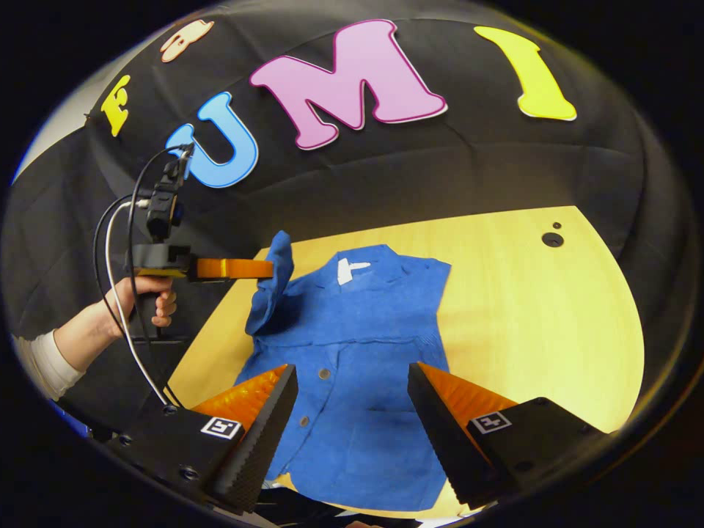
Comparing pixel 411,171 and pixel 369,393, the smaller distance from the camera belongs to pixel 369,393.
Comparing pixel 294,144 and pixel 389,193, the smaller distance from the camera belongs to pixel 294,144.
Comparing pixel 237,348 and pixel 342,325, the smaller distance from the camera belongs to pixel 342,325.
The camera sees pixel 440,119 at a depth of 36.3 cm.
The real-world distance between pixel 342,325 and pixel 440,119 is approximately 51.1 cm.
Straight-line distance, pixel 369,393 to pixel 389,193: 50.5 cm.
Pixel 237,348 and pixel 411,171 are 64.9 cm apart.
